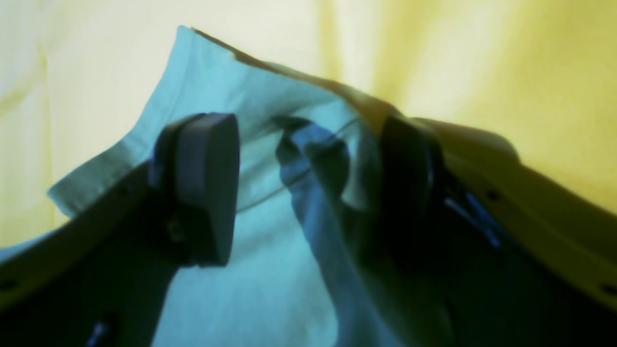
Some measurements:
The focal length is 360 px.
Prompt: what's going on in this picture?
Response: two dark gripper fingers are at a bunched-up piece of teal blue cloth lying on a yellow, fabric-like surface.

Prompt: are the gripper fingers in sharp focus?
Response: no, they're blurry

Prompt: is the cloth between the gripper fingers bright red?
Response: no, the cloth between the fingers is a light teal blue.

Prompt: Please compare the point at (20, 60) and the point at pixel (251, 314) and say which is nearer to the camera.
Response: the point at pixel (251, 314)

